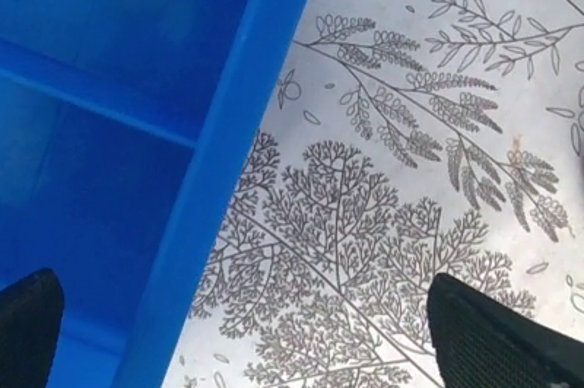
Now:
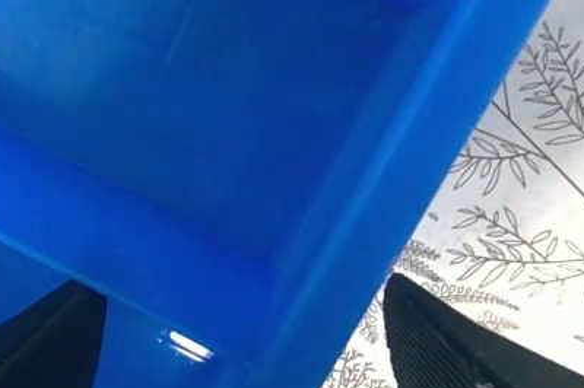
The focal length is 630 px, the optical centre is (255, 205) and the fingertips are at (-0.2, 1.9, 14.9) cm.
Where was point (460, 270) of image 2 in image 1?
[439, 57]
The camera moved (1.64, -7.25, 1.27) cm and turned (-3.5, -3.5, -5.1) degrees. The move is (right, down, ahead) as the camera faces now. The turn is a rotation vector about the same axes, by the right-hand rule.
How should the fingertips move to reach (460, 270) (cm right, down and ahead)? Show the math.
Match in image 1: (439, 57)
Lens distortion: small
Corrected for the turn = (439, 57) rotated by (3.5, 3.5, 5.1) degrees = (500, 32)
Disparity in y = 32 - 270 = -238 px
Pixels from centre = 32 - 205 = -173 px
Depth = (focal length * move down - pixels from centre * move ahead) / disparity = (630 * (-7.25) - (-173) * 1.27) / (-238) = (-4567.5 - (-219.71)) / (-238) = -4347.79 / (-238) = 18.3 cm
Right of the camera = (x - centre x) * depth / focal length = (460 - 255) * 18.3 / 630 = 6.0 cm
Down from the camera = (y - centre y) * depth / focal length = (270 - 205) * 18.3 / 630 = 1.9 cm
Offset = (right, down, depth) - fingertips = (6.0, 1.9, 18.3) - (-0.2, 1.9, 14.9) = (6.2, 0.0, 3.4) cm
Would closing now pinch that exact spot? no
